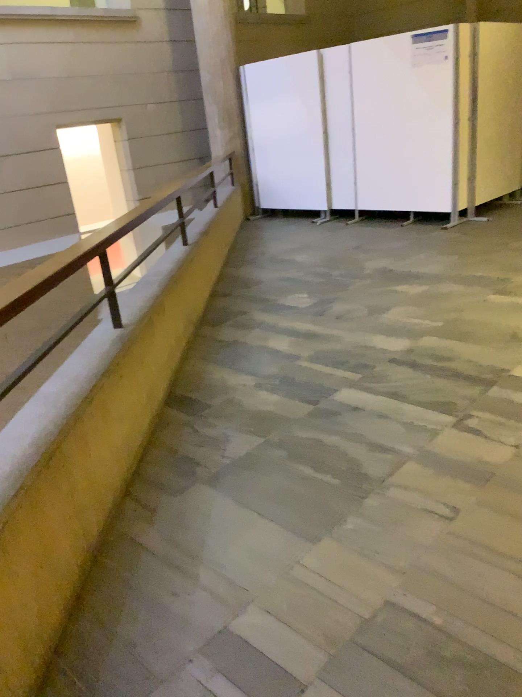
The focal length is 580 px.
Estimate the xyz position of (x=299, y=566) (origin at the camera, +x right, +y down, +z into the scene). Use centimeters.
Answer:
(13, 72, 185)

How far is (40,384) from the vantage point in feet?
7.05

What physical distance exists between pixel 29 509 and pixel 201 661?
62cm

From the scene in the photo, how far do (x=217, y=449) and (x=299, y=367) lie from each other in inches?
34.9

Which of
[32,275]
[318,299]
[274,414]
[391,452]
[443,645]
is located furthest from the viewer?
[318,299]

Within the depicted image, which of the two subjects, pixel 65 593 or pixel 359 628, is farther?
pixel 65 593

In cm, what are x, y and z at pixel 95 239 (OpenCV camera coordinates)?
(-69, -42, 242)

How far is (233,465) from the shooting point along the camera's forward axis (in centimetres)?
242

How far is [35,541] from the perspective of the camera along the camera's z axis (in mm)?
1619

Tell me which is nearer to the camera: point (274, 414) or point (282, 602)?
point (282, 602)

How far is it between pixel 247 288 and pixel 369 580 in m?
3.26

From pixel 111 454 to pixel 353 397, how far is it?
3.99ft

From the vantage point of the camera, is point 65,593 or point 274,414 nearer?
point 65,593

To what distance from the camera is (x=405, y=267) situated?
4926mm

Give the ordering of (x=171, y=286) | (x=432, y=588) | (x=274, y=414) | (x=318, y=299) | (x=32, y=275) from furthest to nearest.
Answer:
(x=318, y=299) → (x=171, y=286) → (x=274, y=414) → (x=32, y=275) → (x=432, y=588)

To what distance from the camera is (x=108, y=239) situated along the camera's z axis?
2598mm

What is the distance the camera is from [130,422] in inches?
99.3

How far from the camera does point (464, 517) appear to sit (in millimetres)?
1973

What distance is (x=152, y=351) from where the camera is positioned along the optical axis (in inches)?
118

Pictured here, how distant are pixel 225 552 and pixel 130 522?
0.42m

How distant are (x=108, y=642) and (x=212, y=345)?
7.41 ft

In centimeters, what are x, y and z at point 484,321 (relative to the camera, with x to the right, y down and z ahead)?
(139, -12, 360)

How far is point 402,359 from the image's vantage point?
3.21 m
